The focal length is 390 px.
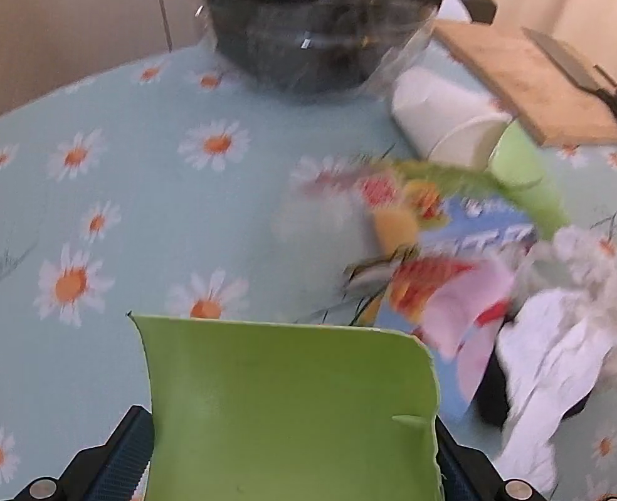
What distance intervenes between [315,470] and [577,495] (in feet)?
0.763

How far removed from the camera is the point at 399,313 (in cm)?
20.4

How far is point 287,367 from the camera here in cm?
10.0

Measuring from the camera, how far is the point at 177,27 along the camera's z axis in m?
1.143

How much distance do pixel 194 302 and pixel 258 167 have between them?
0.119 metres

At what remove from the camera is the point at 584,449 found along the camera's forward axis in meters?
0.197

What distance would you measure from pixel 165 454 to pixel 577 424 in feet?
0.882

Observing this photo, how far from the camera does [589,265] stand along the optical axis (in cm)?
19.3

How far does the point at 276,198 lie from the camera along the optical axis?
279 millimetres

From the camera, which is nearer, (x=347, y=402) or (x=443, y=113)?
(x=347, y=402)

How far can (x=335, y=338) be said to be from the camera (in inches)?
3.90

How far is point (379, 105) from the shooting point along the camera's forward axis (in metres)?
0.350

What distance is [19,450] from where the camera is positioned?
6.62 inches

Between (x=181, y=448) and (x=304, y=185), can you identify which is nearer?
(x=181, y=448)

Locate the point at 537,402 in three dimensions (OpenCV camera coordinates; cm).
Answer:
(11.6, 7.0, 15.7)

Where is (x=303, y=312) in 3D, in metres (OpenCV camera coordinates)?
(-0.003, 0.038, 0.234)

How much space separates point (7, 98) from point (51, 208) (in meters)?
0.441

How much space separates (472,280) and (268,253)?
0.130 m

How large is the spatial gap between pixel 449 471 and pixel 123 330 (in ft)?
0.676

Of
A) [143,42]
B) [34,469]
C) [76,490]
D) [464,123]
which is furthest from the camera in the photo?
[143,42]

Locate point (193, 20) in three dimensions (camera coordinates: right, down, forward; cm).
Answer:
(-37.7, -82.8, 114.5)

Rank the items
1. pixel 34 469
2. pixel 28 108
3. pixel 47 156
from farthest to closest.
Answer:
pixel 28 108
pixel 47 156
pixel 34 469

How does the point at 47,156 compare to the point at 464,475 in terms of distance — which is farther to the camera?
the point at 47,156
